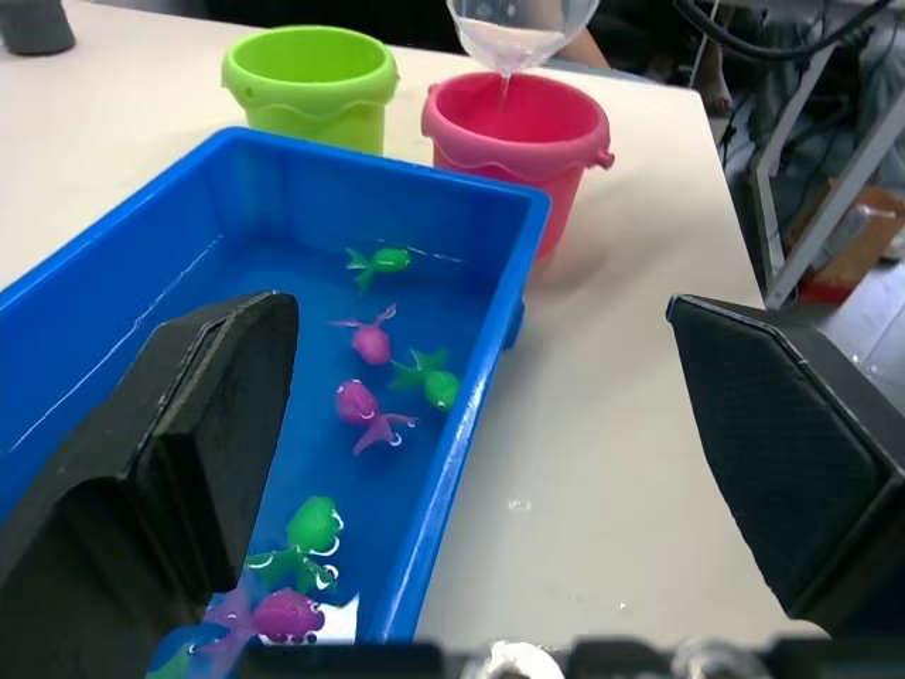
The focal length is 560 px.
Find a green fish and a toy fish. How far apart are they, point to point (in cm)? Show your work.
Green fish: pixel (388, 260), depth ≈ 33.4 cm
Toy fish: pixel (357, 403), depth ≈ 25.3 cm
Offset across the image ≈ 7.5 cm
Depth offset = 33.4 − 25.3 = 8.1 cm
Total distance = √(offset across the image² + depth offset²) = √(7.5² + 8.1²) = 11.0 cm
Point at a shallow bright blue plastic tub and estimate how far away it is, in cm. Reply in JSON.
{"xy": [259, 211], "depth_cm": 35.2}
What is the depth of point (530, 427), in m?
0.29
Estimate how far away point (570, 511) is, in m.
0.26
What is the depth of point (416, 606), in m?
0.15
